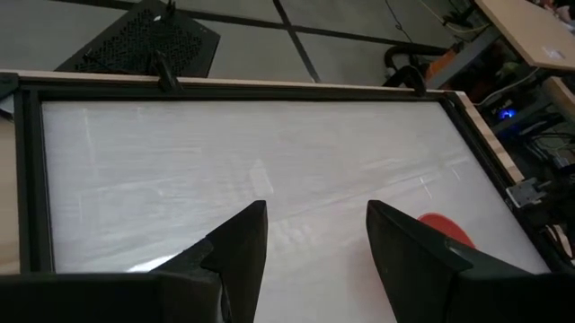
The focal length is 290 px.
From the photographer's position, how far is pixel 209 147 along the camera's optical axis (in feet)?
1.373

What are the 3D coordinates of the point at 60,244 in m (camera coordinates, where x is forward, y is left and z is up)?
(0.284, 0.227, -0.079)

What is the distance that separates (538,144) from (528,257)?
10.560 feet

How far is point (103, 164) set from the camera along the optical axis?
13.38 inches

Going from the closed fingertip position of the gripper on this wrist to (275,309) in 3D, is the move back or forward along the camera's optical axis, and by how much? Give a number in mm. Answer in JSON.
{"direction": "forward", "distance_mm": 238}

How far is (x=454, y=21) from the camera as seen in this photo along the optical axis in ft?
14.374

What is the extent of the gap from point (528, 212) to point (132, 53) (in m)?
1.091

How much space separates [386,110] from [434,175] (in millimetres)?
186

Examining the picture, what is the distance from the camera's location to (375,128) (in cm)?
63.9

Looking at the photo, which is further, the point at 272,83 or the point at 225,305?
the point at 272,83

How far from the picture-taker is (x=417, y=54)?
3.422 meters

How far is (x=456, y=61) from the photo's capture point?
8.125 feet

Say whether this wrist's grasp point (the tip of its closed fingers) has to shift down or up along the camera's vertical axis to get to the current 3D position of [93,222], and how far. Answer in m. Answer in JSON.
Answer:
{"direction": "down", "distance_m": 0.043}

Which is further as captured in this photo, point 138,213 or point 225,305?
point 138,213

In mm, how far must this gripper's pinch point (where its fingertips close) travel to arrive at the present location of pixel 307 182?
363

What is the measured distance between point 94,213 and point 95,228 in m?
0.017

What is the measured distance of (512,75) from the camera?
2.724 meters

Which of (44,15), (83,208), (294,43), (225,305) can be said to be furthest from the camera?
(294,43)

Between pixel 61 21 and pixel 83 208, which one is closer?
pixel 83 208

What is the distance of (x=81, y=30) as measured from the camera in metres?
1.433

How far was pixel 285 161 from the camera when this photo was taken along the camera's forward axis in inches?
18.52

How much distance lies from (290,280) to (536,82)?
2.484m

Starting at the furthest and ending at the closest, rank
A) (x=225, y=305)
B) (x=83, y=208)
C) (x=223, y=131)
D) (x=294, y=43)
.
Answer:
(x=294, y=43)
(x=223, y=131)
(x=83, y=208)
(x=225, y=305)

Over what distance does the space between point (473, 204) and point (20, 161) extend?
812 millimetres

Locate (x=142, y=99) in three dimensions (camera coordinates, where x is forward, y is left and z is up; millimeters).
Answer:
(403, 206, 92)

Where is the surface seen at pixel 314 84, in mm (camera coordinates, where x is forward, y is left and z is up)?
(592, -51, 163)

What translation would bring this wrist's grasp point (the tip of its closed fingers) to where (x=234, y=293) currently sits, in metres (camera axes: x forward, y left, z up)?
(-0.043, 0.023, -0.011)
